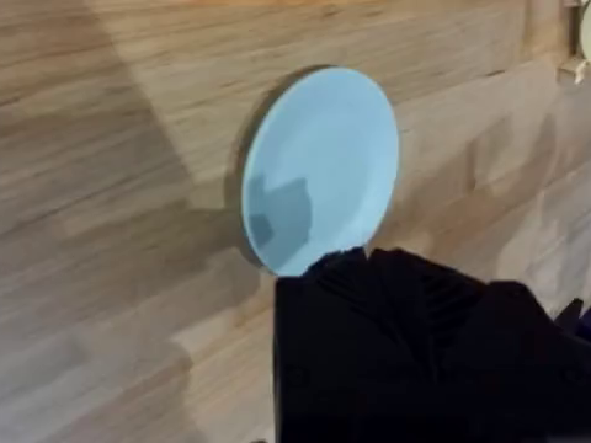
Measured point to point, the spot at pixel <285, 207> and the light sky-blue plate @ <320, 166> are 3.0 cm apart.
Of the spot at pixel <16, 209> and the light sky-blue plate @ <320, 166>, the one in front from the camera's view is the spot at pixel <16, 209>.
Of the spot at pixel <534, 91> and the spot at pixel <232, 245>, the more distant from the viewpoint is the spot at pixel <534, 91>.
